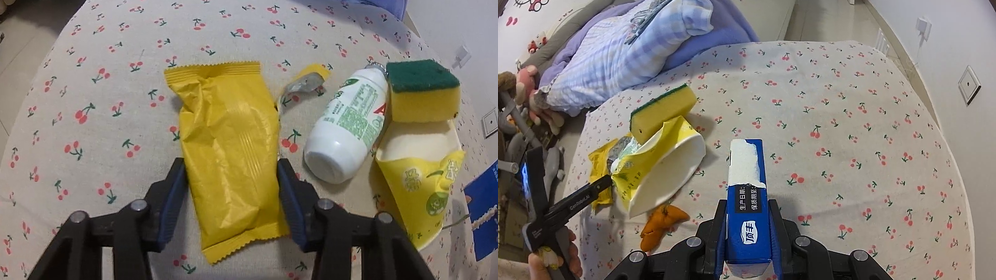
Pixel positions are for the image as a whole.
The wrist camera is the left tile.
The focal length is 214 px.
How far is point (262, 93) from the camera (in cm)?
14.1
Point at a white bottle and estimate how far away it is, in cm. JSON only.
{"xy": [347, 125], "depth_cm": 12.2}
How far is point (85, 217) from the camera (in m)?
0.063
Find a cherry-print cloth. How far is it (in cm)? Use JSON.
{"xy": [118, 86], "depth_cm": 14.6}
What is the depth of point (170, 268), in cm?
9.1
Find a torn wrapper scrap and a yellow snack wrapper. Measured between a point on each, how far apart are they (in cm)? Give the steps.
Torn wrapper scrap: at (304, 83), depth ~ 15.0 cm
Yellow snack wrapper: at (227, 146), depth ~ 11.9 cm
Difference across the image ~ 6.8 cm
Depth difference = 15.0 - 11.9 = 3.1 cm
Straight-line distance = sqrt(difference across the image**2 + depth difference**2) = sqrt(6.8**2 + 3.1**2) = 7.5 cm
